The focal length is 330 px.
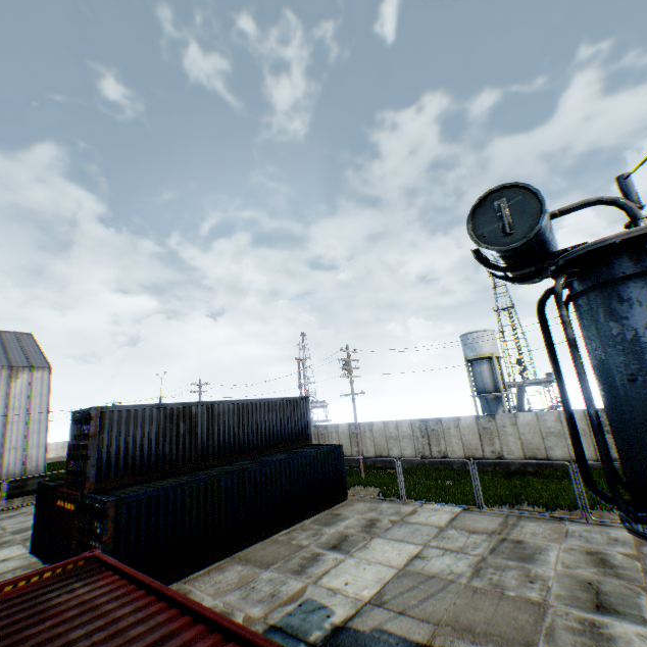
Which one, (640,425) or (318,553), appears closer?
(640,425)

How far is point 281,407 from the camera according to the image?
1963 centimetres

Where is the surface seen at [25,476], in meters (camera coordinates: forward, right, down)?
(26.89, -24.59, 12.62)

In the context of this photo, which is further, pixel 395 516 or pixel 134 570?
pixel 395 516

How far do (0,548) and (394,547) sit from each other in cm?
1901

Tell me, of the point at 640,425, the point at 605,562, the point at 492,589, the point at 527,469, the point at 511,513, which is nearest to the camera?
the point at 640,425

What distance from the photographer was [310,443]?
68.2 ft

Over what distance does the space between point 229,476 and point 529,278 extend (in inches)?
512

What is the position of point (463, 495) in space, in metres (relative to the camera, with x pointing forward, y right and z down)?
(17.08, 7.35, 9.03)

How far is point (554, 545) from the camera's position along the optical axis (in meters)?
10.8

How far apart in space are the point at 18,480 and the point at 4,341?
16.5m

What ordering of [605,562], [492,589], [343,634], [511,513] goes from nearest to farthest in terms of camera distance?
1. [343,634]
2. [492,589]
3. [605,562]
4. [511,513]

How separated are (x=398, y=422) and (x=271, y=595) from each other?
61.2 feet

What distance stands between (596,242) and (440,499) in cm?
1782

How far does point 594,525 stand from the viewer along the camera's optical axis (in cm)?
1209

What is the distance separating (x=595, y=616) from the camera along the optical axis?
24.2ft

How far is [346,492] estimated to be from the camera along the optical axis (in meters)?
18.5

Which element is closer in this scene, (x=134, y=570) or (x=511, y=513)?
(x=134, y=570)

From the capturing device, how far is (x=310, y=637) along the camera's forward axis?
7597 millimetres

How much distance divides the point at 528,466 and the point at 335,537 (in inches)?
569

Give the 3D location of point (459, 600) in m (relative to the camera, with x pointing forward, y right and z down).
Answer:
(8.42, 3.52, 7.17)

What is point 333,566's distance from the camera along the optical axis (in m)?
10.9

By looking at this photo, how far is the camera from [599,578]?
28.9 feet
